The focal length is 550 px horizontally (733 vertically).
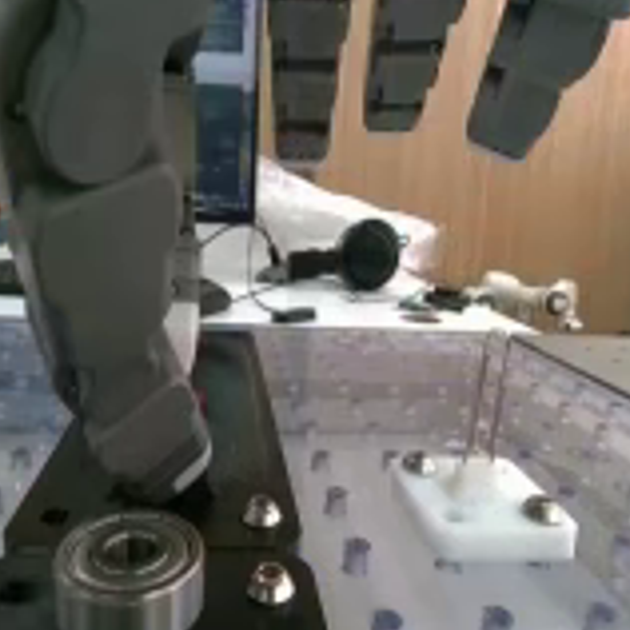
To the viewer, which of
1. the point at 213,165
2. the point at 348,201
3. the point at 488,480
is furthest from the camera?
the point at 348,201

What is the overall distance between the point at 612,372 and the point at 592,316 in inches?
116.61

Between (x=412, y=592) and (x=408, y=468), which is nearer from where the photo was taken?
(x=412, y=592)

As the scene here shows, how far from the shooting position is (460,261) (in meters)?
2.80

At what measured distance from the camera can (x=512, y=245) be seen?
2848 millimetres

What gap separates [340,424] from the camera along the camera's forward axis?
21.5cm

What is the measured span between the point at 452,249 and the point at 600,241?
2.676ft

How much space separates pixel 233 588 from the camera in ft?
0.35

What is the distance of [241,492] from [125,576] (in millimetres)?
64

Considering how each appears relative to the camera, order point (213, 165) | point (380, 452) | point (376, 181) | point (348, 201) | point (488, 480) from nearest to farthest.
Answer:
1. point (488, 480)
2. point (380, 452)
3. point (213, 165)
4. point (348, 201)
5. point (376, 181)

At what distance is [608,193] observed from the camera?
2916mm

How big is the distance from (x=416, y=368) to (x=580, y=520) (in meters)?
0.14

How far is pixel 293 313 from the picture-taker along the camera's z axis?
73.2cm

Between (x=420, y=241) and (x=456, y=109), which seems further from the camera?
(x=456, y=109)

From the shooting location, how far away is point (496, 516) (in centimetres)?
14.5

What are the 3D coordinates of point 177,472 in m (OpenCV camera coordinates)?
(-0.032, 0.027, 0.124)

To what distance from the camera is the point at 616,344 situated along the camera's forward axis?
393 mm

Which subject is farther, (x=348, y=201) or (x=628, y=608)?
(x=348, y=201)

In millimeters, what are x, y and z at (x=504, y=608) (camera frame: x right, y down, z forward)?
(42, 49, 124)

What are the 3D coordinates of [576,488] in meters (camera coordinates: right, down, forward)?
(0.084, 0.042, 0.182)

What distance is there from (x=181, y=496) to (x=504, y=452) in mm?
121

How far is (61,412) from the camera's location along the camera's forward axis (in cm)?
20.5

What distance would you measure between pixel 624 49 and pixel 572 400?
3.10m
